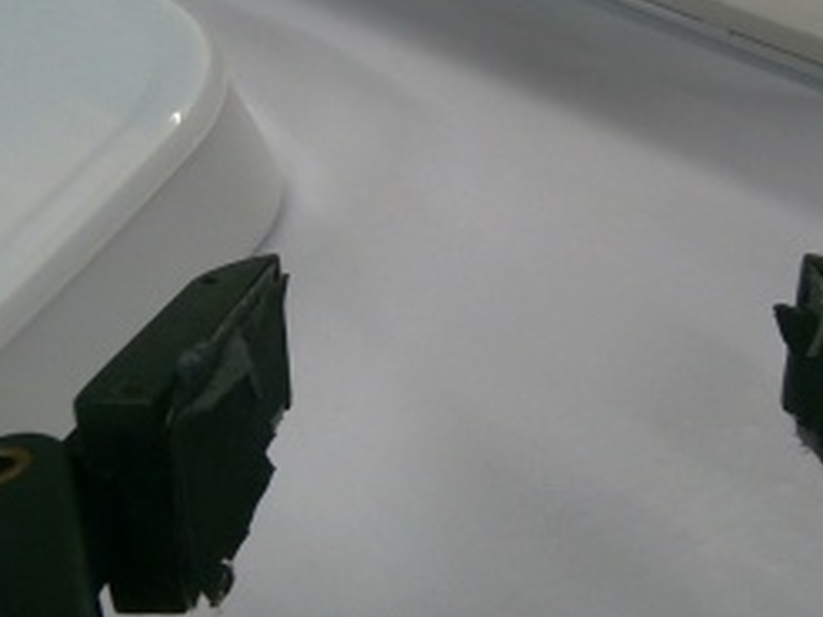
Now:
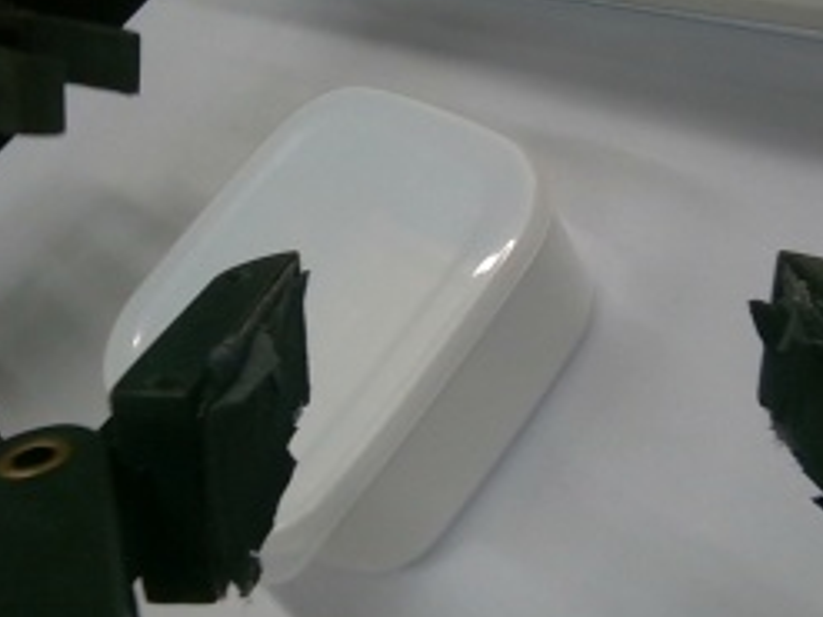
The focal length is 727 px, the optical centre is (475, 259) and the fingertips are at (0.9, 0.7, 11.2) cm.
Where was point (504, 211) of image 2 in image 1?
[174, 84]
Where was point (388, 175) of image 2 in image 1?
[51, 26]
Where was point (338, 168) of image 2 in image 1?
out of view
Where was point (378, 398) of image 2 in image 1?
[3, 271]
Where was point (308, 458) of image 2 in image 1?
out of view
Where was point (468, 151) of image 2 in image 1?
[145, 12]
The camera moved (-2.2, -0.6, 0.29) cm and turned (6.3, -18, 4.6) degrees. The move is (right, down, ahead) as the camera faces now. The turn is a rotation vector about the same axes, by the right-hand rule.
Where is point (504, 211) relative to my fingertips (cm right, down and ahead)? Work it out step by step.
Same point in image 1: (174, 84)
Lens distortion: small
With the camera's turn undone = (174, 84) rotated by (-6.3, 18, -4.6) degrees = (412, 191)
Parallax in x = 412 − 504 = -92 px
Pixels from centre = 412 − 475 = -63 px
Depth = (focal length × move right − pixels from centre × move ahead) / parallax = (727 × (-2.2) − (-63) × 0.29) / (-92) = (-1599.4 − (-18.27)) / (-92) = -1581.13 / (-92) = 17.2 cm
Right of the camera = (x − centre x) × depth / focal length = (504 − 475) × 17.2 / 727 = 0.7 cm
Down from the camera = (y − centre y) × depth / focal length = (211 − 259) × 17.2 / 727 = -1.1 cm
Offset = (right, down, depth) − fingertips = (0.7, -1.1, 17.2) − (0.9, 0.7, 11.2) = (-0.2, -1.8, 6.0) cm
Would closing now pinch that exact spot? no
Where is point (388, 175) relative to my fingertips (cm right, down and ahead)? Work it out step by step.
Same point in image 1: (51, 26)
Lens distortion: small
With the camera's turn undone = (51, 26) rotated by (-6.3, 18, -4.6) degrees = (312, 155)
Parallax in x = 312 − 388 = -76 px
Pixels from centre = 312 − 475 = -163 px
Depth = (focal length × move right − pixels from centre × move ahead) / parallax = (727 × (-2.2) − (-163) × 0.29) / (-76) = (-1599.4 − (-47.27)) / (-76) = -1552.13 / (-76) = 20.4 cm
Right of the camera = (x − centre x) × depth / focal length = (388 − 475) × 20.4 / 727 = -2.4 cm
Down from the camera = (y − centre y) × depth / focal length = (175 − 259) × 20.4 / 727 = -2.4 cm
Offset = (right, down, depth) − fingertips = (-2.4, -2.4, 20.4) − (0.9, 0.7, 11.2) = (-3.3, -3.1, 9.2) cm
Would closing now pinch that exact spot? no
